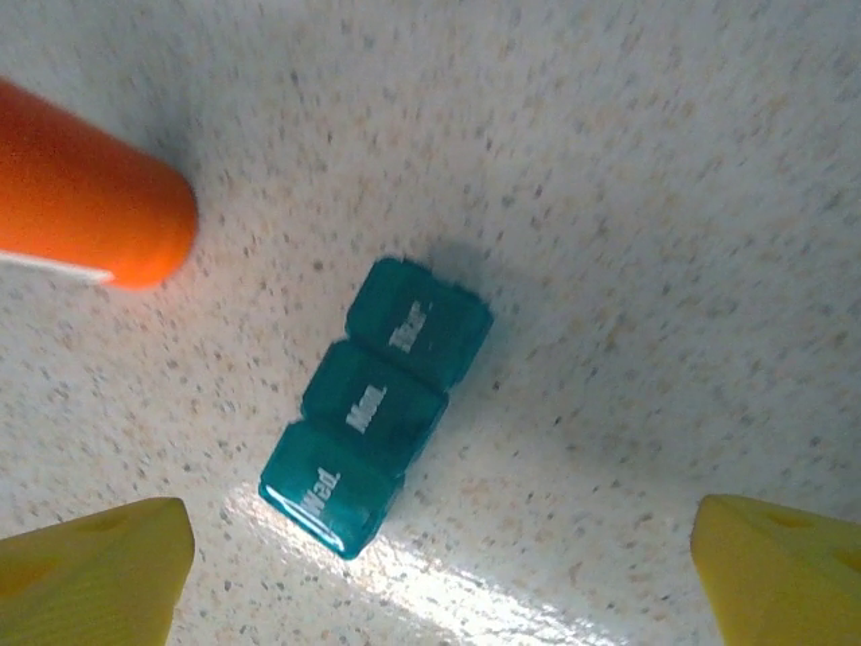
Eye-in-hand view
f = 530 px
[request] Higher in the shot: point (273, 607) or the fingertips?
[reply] the fingertips
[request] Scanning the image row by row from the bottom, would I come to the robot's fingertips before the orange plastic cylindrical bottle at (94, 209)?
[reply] yes
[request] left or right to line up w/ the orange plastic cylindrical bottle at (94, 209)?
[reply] left
